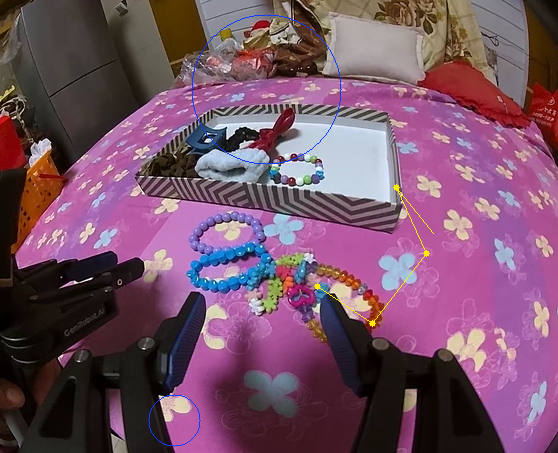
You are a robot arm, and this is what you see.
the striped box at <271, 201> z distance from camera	23.0 cm
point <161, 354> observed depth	6.5 cm
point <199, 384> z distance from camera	13.7 cm
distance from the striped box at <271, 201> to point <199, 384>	17.6 cm
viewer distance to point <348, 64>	72.0 cm
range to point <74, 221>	30.8 cm
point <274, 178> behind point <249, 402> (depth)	14.7 cm
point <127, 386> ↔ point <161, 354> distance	1.9 cm
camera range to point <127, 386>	4.7 cm
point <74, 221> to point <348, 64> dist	97.9 cm
